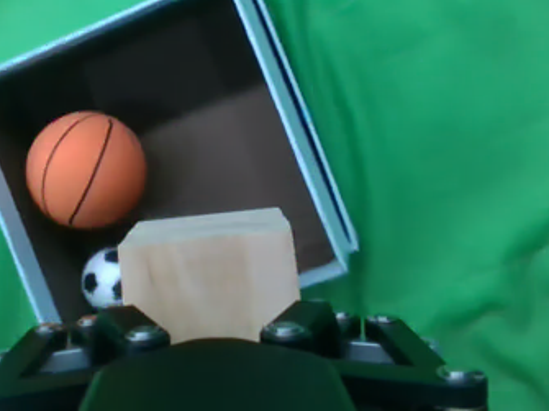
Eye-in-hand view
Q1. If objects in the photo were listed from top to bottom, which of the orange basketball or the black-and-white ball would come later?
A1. the black-and-white ball

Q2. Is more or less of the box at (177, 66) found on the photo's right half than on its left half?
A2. less

